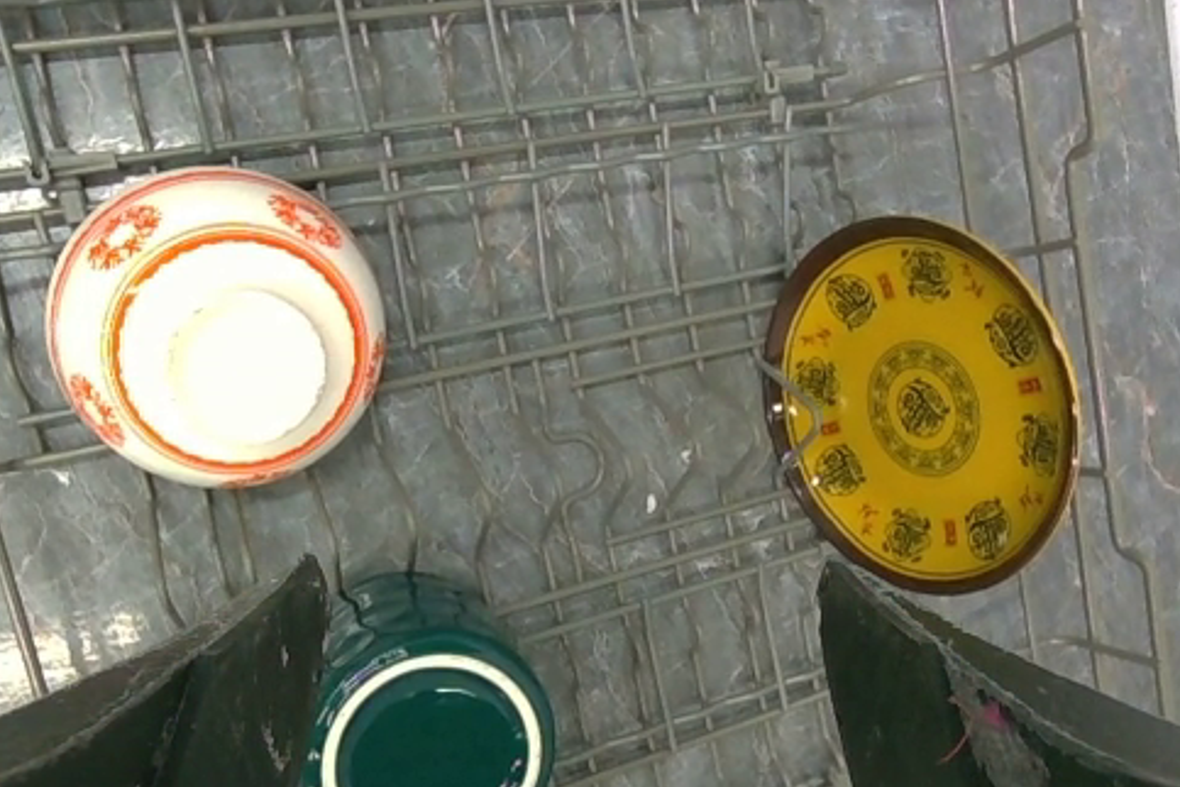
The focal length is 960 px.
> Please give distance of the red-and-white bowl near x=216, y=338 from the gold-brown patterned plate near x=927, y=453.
0.271 m
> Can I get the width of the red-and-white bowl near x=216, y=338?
0.106 m
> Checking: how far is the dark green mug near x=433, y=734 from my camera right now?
0.299 m
